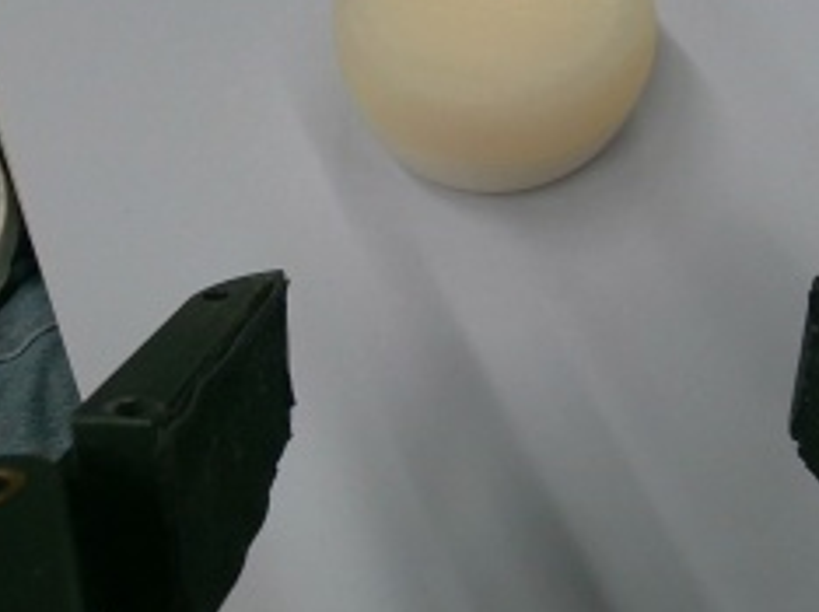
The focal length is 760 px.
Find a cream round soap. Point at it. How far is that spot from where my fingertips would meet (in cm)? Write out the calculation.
Where the fingertips would meet: at (527, 306), depth ~ 11.2 cm
Cream round soap: at (498, 33), depth ~ 14.2 cm
Ahead = object depth - fingertip depth = 14.2 - 11.2 = 3.0 cm
Right of the fingertips ~ -0.3 cm
Down from the fingertips ~ -4.9 cm
Straight-line distance = sqrt(ahead**2 + right**2 + down**2) = sqrt(3.0**2 + (-0.3)**2 + (-4.9)**2) = 5.8 cm
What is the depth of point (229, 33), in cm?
19.4
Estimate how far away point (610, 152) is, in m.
0.170
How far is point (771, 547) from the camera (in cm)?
13.5
